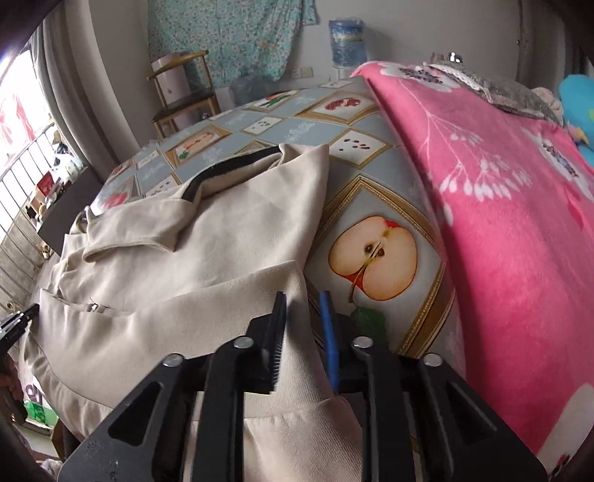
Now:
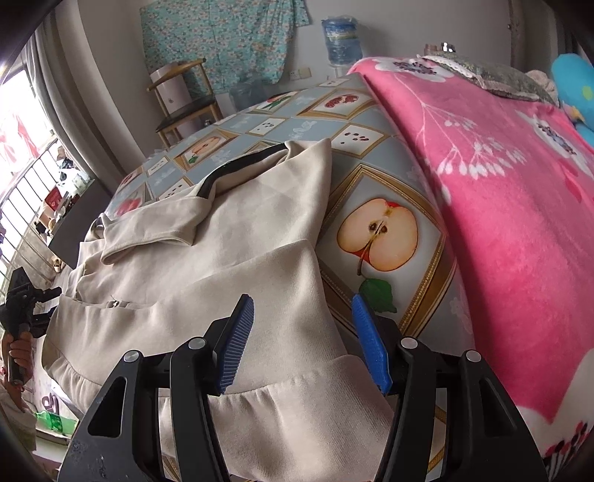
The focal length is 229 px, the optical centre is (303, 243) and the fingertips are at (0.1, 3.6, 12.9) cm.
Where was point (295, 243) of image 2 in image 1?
[282, 265]
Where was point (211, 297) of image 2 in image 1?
[188, 316]
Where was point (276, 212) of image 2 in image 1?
[264, 224]
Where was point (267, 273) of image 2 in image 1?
[249, 297]
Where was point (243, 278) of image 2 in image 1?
[223, 301]
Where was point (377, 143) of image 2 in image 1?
[378, 153]
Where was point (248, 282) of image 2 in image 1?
[228, 306]
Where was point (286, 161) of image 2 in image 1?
[278, 166]
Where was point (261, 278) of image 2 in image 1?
[242, 302]
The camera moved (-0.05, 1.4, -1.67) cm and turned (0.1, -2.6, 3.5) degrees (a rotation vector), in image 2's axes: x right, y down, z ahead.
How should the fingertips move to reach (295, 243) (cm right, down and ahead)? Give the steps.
Same point in image 1: (282, 265)
Lens distortion: small
Without the rotation = (282, 265) rotated by (-0.1, 2.6, -3.5) degrees = (294, 266)
Disparity in y = 266 - 243 = 23 px
Pixels from centre = 266 - 243 = 23 px
Depth = (focal length * move down - pixels from centre * move ahead) / disparity = (229 * 1.4 - 23 * (-1.67)) / 23 = (320.6 - (-38.41)) / 23 = 359.01 / 23 = 15.6 cm
Right of the camera = (x - centre x) * depth / focal length = (295 - 303) * 15.6 / 229 = -0.5 cm
Down from the camera = (y - centre y) * depth / focal length = (243 - 243) * 15.6 / 229 = 0.0 cm
Offset = (right, down, depth) - fingertips = (-0.5, 0.0, 15.6) - (0.1, 3.6, 12.9) = (-0.6, -3.6, 2.7) cm
Between the fingers? no
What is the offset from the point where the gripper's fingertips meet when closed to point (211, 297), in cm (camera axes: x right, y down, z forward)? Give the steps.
Same point in image 1: (188, 316)
Lens distortion: too large to triangulate
Depth ~ 15.5 cm
Right of the camera ~ -6.8 cm
Down from the camera ~ 4.0 cm
Offset = (right, down, depth) - fingertips = (-6.8, 4.0, 15.5) - (0.1, 3.6, 12.9) = (-6.9, 0.4, 2.6) cm
Between the fingers? no
